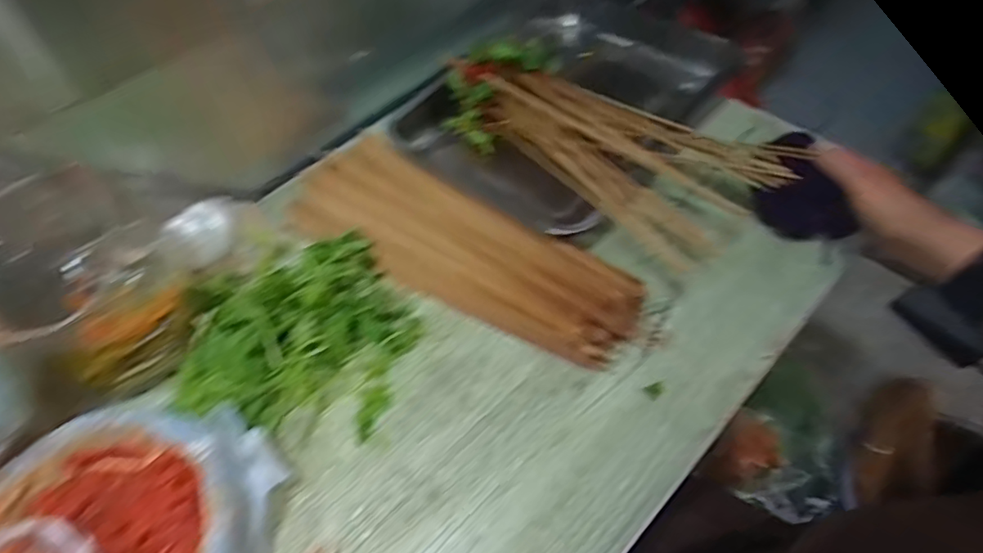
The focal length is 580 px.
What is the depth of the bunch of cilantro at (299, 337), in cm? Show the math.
Endpoints: (192, 335), (422, 335)
True span ≈ 22.4 cm
Span in the image = 422 − 192 = 230 px
Distance from the camera = focal length × true span / span in the image = 580 × 22.4 / 230 = 56.5 cm
